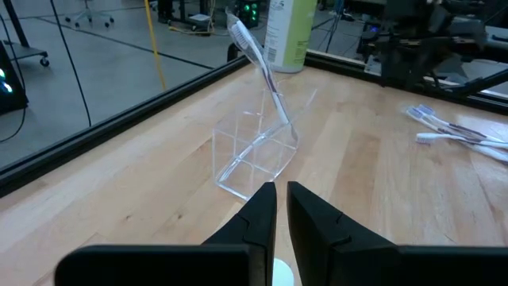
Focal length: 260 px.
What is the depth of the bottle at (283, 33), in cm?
62.3
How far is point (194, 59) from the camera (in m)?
3.204
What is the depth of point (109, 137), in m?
0.354
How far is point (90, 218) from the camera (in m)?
0.248
